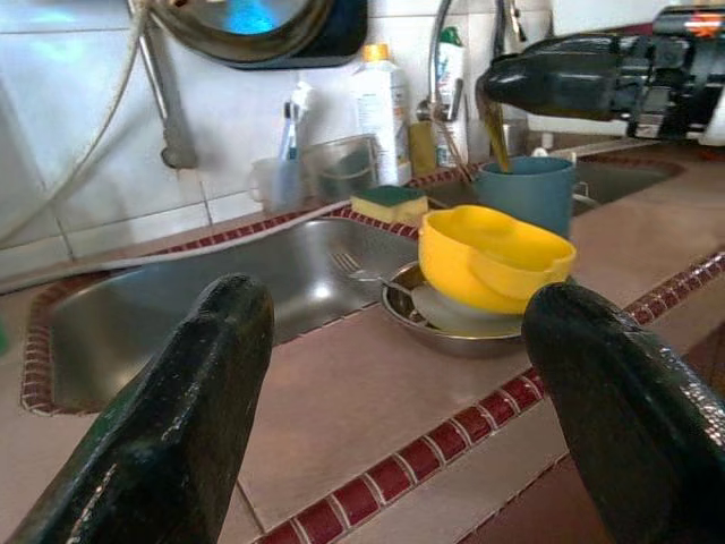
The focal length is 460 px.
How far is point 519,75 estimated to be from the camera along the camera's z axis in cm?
27.3

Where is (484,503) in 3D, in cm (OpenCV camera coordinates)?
(7.1, 14.3, 27.5)

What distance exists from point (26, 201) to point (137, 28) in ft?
0.859

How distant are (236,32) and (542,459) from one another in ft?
1.980

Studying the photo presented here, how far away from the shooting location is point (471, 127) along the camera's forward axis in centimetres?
90.5

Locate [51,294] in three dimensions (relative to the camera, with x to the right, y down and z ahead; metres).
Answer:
(-0.363, 0.030, 0.523)

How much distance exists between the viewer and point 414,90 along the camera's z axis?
872 millimetres

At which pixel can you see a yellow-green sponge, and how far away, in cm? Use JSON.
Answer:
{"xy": [389, 204], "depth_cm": 61.8}

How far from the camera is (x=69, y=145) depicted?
582 millimetres

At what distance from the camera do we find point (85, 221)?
614 mm

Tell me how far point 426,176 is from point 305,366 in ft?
1.992

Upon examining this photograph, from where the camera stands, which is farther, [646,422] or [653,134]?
[653,134]

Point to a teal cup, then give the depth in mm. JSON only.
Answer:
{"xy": [529, 193], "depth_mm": 375}

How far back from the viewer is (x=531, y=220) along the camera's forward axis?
0.386 m

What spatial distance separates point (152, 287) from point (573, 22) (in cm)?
84.5

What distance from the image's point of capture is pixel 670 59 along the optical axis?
234 millimetres

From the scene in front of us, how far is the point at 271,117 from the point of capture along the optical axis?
28.55 inches

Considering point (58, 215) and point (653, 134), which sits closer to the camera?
point (653, 134)

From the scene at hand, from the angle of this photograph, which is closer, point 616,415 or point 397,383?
point 616,415
